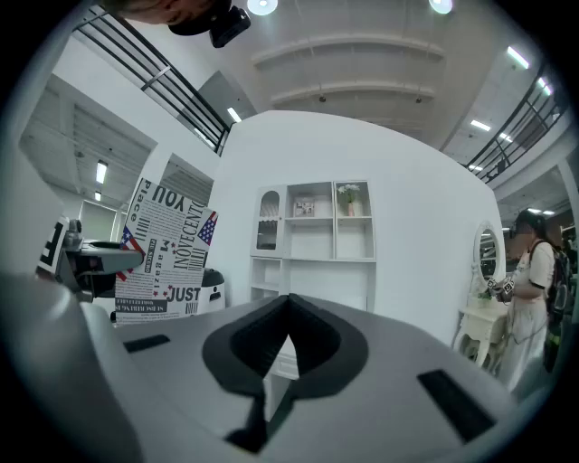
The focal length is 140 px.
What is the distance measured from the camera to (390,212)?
3.420 feet

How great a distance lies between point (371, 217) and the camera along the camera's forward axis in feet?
2.945

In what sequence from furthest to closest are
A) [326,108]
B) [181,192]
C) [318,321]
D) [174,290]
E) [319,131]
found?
[326,108]
[181,192]
[319,131]
[174,290]
[318,321]

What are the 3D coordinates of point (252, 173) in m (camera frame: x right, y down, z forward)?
(-0.462, -0.700, 1.608)

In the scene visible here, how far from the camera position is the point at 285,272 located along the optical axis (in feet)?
3.529

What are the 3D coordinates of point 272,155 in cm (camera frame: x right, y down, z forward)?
(-21.3, -92.8, 158.2)

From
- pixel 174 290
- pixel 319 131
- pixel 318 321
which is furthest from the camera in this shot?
pixel 319 131

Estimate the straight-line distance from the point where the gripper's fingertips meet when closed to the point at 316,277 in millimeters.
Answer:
1131

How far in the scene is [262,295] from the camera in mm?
1102

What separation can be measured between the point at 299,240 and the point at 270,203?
431 mm

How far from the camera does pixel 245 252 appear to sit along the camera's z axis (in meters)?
1.364

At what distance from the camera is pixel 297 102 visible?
10.335ft

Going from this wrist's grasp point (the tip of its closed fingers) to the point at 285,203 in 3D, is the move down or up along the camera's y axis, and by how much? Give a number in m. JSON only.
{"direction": "up", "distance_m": 0.269}

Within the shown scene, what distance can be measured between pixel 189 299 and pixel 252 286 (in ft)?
2.924

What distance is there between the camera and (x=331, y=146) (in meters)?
1.374

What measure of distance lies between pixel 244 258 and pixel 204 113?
2461mm

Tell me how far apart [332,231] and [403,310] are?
0.934m

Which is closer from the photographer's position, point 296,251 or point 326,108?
point 296,251

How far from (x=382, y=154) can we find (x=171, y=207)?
1.727 m

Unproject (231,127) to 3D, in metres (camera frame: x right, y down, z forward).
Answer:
(-1.129, -1.967, 2.149)

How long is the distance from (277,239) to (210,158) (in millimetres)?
1728

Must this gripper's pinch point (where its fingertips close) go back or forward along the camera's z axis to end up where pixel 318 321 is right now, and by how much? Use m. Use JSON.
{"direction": "back", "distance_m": 0.036}

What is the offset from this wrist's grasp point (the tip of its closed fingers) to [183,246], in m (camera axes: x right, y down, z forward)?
(-0.195, -0.020, 0.113)

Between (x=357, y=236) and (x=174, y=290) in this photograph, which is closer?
(x=174, y=290)

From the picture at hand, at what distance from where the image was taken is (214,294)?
42.17 inches

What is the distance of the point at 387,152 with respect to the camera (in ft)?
3.841

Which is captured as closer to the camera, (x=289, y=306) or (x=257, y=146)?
(x=289, y=306)
